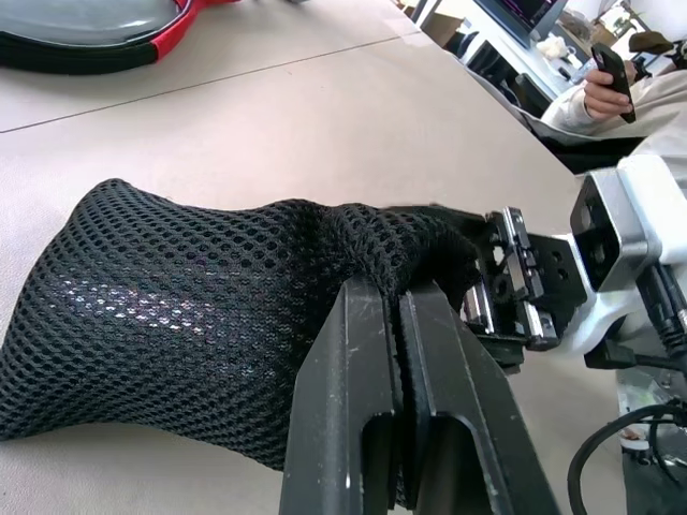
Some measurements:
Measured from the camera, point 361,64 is 45.2 cm away.
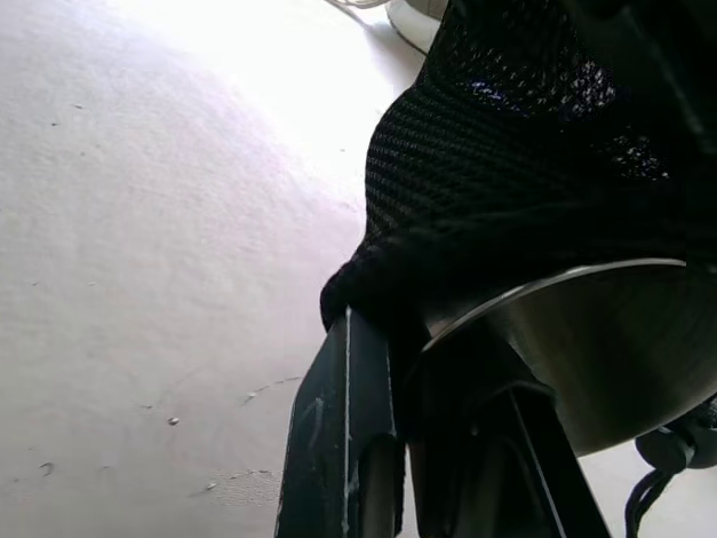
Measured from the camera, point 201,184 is 18.5 cm away.
